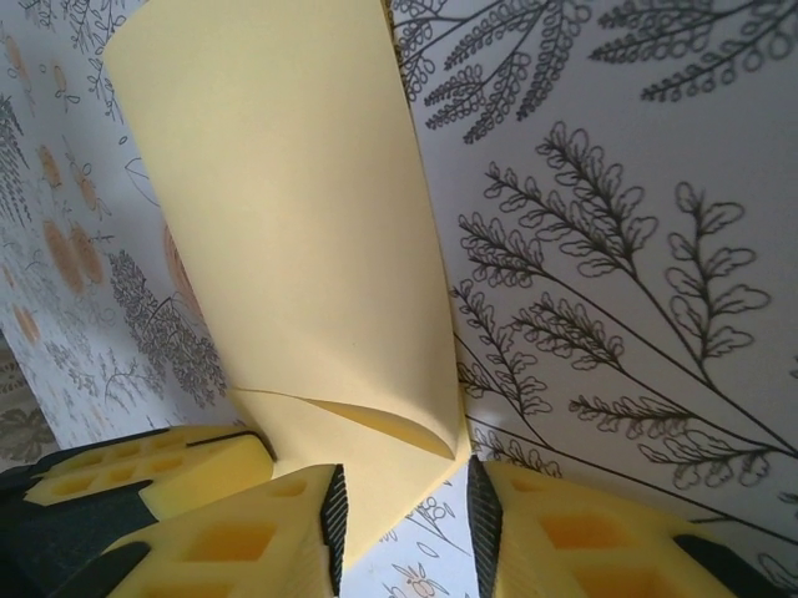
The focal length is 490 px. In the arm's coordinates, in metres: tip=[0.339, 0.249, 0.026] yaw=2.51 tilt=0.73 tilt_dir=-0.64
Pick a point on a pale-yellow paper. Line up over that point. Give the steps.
Pale-yellow paper: at (264, 106)
Spot straight below the gripper: (445, 451)
Offset right in the picture ≈ -0.043 m
Offset up in the picture ≈ 0.066 m
Picture right, in the arm's axes = (cos(yaw), sin(yaw)) = (cos(2.51), sin(2.51)) = (-0.807, 0.590)
Picture up, in the arm's axes = (-sin(yaw), cos(yaw)) = (-0.590, -0.807)
Move = offset right × picture right + offset up × picture up = -0.043 × (-0.807, 0.590) + 0.066 × (-0.590, -0.807) = (-0.004, -0.079) m
New position = tip + move = (0.339, 0.249) + (-0.004, -0.079) = (0.335, 0.170) m
Distance to move = √((-0.004)² + (-0.079)²) = 0.079 m
Lined up already (within 0.02 m)? 0.079 ≥ 0.02, so no
